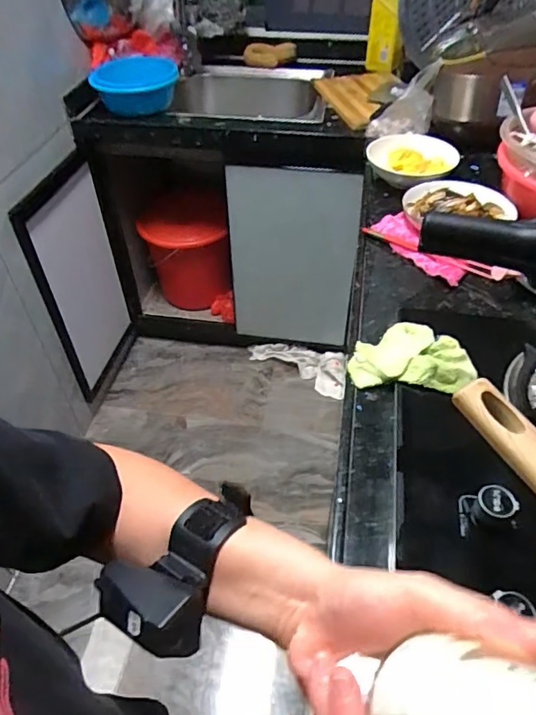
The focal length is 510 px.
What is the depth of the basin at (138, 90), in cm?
127.4
